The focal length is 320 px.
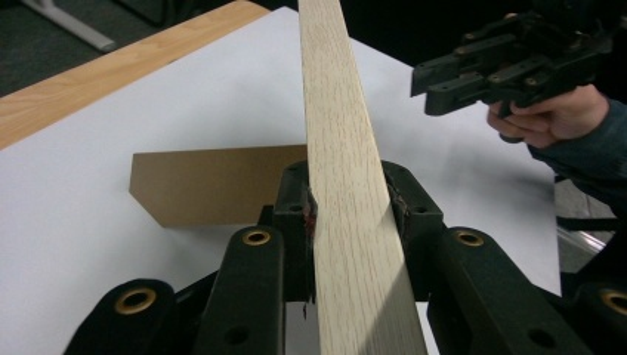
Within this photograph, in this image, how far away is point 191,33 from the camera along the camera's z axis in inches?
19.05

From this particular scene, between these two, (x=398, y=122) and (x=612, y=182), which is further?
(x=398, y=122)

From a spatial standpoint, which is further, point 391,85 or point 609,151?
point 391,85

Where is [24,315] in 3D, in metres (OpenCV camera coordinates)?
(-0.182, 0.087, 0.201)

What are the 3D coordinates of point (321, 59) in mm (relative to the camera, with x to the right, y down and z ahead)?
(4, -54, 146)

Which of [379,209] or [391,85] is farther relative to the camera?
[391,85]

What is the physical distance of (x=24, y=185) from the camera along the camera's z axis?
0.832 ft

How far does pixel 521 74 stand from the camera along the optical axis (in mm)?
225

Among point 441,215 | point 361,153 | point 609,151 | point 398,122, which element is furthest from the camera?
point 398,122

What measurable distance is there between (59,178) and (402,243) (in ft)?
0.981

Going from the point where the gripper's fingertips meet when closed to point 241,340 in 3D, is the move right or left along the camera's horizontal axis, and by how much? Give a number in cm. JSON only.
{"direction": "left", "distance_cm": 2.1}

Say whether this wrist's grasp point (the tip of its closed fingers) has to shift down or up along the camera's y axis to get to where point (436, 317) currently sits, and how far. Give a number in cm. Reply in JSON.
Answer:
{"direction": "down", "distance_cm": 2.4}

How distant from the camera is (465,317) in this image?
57mm

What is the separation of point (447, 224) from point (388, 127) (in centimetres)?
14.7

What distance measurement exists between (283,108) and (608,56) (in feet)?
0.968

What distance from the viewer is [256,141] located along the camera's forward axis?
347 mm

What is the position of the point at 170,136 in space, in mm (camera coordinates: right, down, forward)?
(-143, -41, 322)

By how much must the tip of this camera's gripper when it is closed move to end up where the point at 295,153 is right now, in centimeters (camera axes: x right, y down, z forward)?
(-2.3, -2.6, 12.4)

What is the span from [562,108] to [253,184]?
251mm

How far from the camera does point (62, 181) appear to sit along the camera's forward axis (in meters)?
0.264

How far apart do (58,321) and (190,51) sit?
369mm

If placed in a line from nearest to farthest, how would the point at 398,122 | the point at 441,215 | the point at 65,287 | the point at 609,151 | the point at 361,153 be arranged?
1. the point at 441,215
2. the point at 361,153
3. the point at 65,287
4. the point at 609,151
5. the point at 398,122

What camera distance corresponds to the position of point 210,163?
0.246m

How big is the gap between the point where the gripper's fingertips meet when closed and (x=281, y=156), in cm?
13.1

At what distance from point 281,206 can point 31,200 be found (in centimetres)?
27.1

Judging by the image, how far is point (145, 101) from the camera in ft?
1.131

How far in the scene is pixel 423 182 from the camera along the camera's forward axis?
36.9 cm
